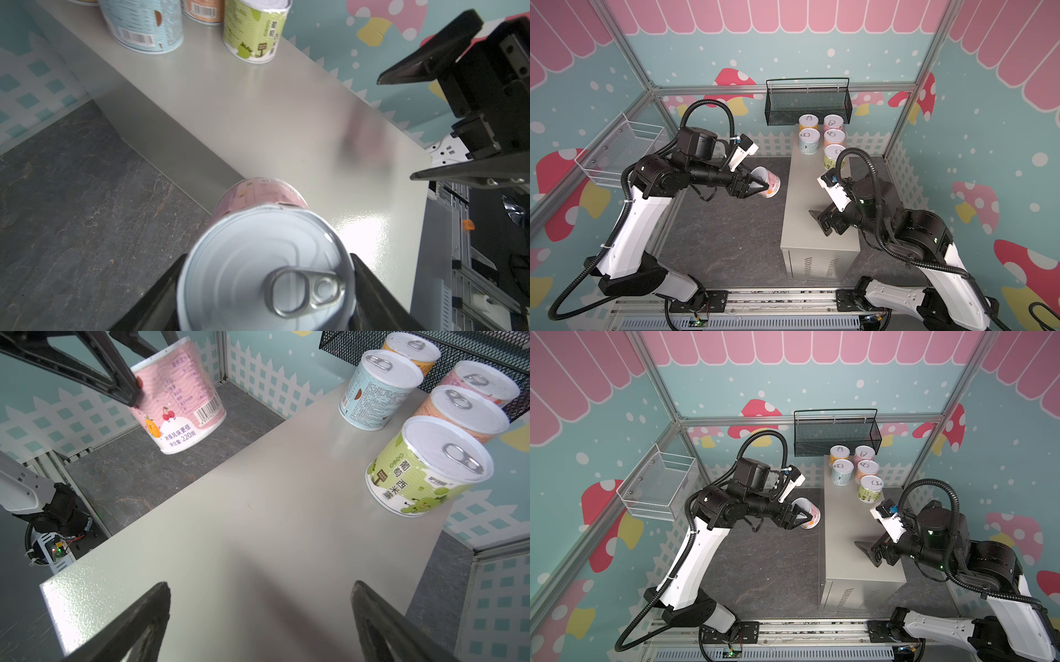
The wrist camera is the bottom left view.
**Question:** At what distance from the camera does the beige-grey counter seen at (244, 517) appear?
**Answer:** 17.8 cm

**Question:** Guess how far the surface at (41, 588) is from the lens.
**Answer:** 13.7 cm

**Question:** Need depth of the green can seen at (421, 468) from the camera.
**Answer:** 15.5 cm

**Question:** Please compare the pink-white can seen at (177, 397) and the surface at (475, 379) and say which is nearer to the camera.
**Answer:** the pink-white can seen at (177, 397)

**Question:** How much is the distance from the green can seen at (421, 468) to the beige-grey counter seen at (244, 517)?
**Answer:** 15.9 cm

